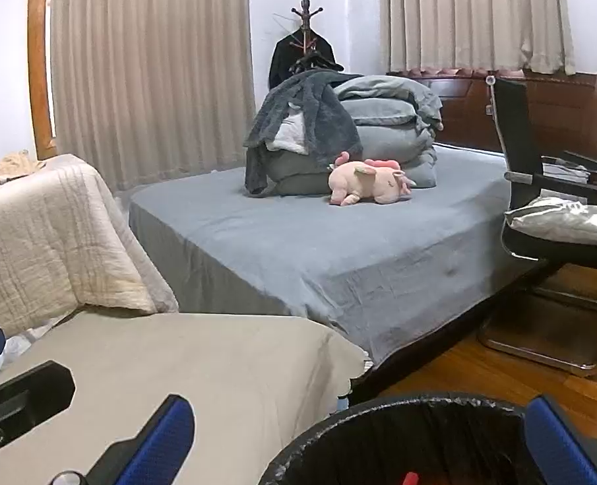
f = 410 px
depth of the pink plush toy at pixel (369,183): 4.6ft.
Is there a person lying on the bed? No, nobody is lying on the bed.
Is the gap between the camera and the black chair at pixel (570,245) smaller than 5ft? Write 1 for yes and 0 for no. 1
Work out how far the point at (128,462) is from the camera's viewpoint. 0.3ft.
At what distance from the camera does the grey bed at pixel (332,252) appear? 3.3ft.
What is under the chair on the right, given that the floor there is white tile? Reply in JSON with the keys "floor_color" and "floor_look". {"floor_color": "brown, not white", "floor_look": "wood rather than tile"}
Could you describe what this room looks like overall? This is a bedroom with a large bed covered in a grey-blue sheet, with folded bedding piled up and a stuffed animal lying on it. Beige curtains hang along the walls, a coat rack stands in the corner, and an office-style chair sits on the right. In the foreground there is a beige-covered piece of furniture and a bin lined with a black bag.
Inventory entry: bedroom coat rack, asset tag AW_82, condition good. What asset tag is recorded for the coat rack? AW_82
